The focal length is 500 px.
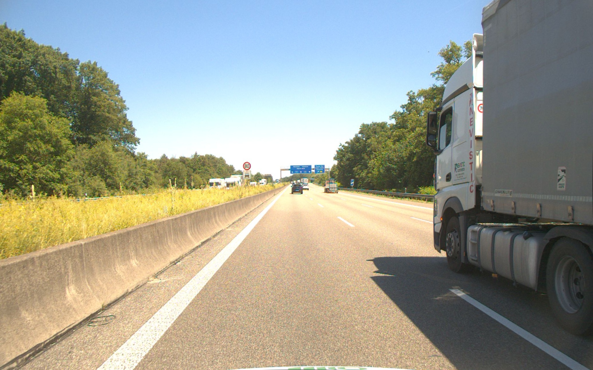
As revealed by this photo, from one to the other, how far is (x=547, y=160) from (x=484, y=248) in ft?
7.79

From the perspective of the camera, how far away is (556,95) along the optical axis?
5.64 m

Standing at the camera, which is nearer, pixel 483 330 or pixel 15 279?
pixel 15 279

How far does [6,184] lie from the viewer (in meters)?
59.7

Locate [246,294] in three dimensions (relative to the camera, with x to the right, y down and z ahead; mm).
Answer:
(-787, 1548, 7183)

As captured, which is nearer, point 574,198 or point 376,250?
point 574,198

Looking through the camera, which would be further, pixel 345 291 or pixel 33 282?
pixel 345 291

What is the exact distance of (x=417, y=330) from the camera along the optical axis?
17.7 ft

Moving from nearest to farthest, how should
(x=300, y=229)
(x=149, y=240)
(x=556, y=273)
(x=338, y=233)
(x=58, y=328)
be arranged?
(x=58, y=328), (x=556, y=273), (x=149, y=240), (x=338, y=233), (x=300, y=229)

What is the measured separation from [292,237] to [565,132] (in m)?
10.8

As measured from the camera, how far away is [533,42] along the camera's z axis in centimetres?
613

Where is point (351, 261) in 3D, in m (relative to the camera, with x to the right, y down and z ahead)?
(1.05, 1.59, 10.55)

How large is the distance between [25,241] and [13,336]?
1.16 m

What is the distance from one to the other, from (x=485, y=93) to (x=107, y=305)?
20.2 feet

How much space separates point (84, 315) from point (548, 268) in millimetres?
5258

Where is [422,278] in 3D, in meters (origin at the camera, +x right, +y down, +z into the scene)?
(2.05, 1.56, 8.44)

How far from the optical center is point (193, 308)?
633 centimetres

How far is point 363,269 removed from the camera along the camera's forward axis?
30.7ft

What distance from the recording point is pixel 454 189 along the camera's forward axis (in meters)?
9.19

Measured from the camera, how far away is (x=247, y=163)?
46.1m

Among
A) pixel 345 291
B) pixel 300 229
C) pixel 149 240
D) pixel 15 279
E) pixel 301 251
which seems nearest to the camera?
pixel 15 279

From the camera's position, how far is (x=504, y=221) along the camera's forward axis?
291 inches

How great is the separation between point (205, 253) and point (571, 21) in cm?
853
